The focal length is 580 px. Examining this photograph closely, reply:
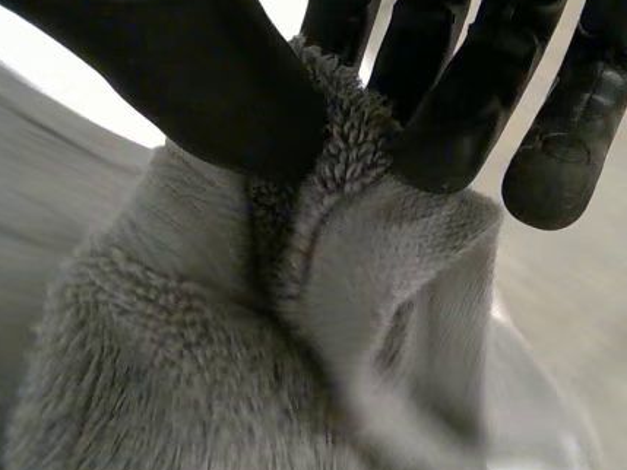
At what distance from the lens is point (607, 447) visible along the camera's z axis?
0.545m

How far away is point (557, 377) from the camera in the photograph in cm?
58.7

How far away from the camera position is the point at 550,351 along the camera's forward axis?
59.6 cm

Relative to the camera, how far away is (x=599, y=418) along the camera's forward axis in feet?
1.818

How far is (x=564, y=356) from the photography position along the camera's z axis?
23.07 inches

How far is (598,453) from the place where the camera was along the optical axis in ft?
1.800
